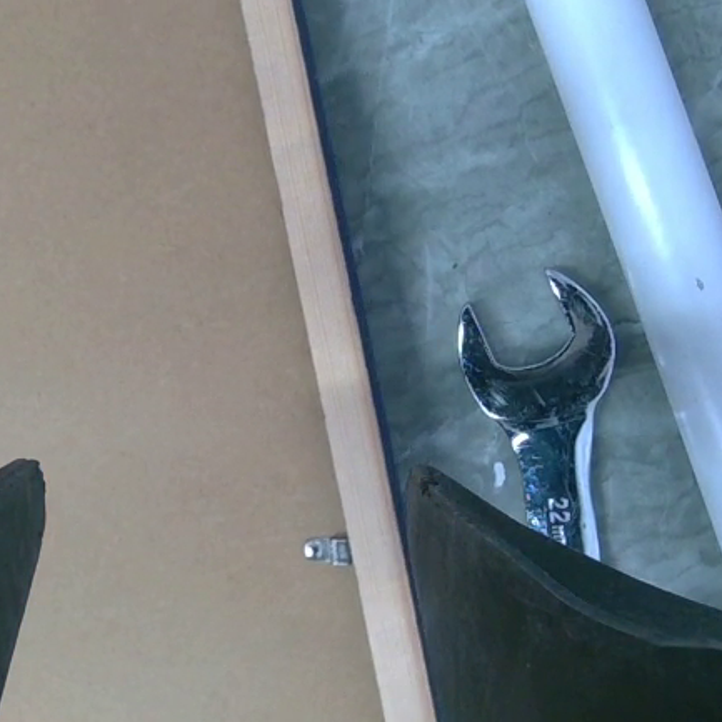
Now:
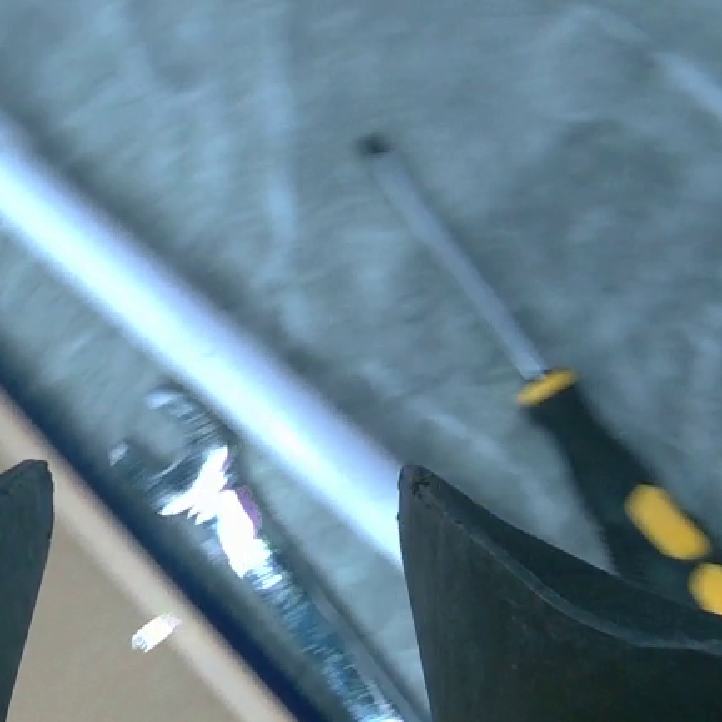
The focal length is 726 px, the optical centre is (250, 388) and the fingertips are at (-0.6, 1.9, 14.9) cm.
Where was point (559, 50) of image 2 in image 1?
out of view
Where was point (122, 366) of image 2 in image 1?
[529, 216]
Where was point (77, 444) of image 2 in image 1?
[402, 278]
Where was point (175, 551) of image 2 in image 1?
[455, 452]
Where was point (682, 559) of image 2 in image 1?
out of view
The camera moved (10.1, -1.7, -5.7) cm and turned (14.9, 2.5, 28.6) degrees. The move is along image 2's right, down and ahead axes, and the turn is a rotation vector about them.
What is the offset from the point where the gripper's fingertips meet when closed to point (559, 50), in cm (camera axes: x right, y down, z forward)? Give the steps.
Same point in image 1: out of view, so can't triangulate
Estimated depth ~ 22.8 cm
Right of the camera = (x - centre x) * depth / focal length = (559 - 250) * 22.8 / 726 = 9.7 cm
Down from the camera = (y - centre y) * depth / focal length = (50 - 388) * 22.8 / 726 = -10.6 cm
From the fingertips = (right, down, depth) - fingertips = (9.7, -10.6, 22.8) - (-0.6, 1.9, 14.9) = (10.3, -12.5, 7.9) cm
If I closed now, would that point be between the fingertips? no
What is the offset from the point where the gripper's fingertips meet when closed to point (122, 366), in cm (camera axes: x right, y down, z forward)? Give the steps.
Same point in image 1: (529, 216)
Lens distortion: small
With the camera's turn undone = (529, 216) rotated by (-14.9, -2.5, -28.6) degrees = (418, 304)
Parallax in x = 418 - 122 = 296 px
Pixels from centre = 418 - 250 = 168 px
Depth = (focal length * move right - pixels from centre * move ahead) / parallax = (726 * 10.1 - 168 * (-5.7)) / 296 = (7332.6 - (-957.6)) / 296 = 8290.2 / 296 = 28.0 cm
Right of the camera = (x - centre x) * depth / focal length = (122 - 250) * 28.0 / 726 = -4.9 cm
Down from the camera = (y - centre y) * depth / focal length = (366 - 388) * 28.0 / 726 = -0.8 cm
From the fingertips = (right, down, depth) - fingertips = (-4.9, -0.8, 28.0) - (-0.6, 1.9, 14.9) = (-4.3, -2.7, 13.1) cm
If I closed now, would that point be between the fingertips? no
